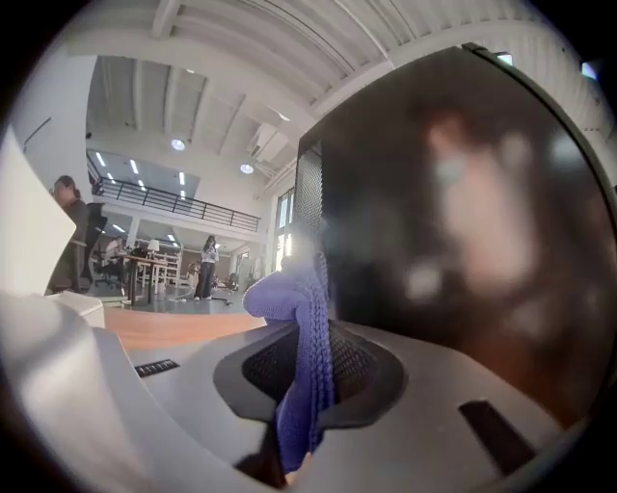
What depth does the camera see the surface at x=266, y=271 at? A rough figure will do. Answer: Around 6301 mm.
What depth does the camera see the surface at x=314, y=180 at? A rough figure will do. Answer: Around 202 mm.
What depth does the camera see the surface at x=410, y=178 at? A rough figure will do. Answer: Around 107 mm.
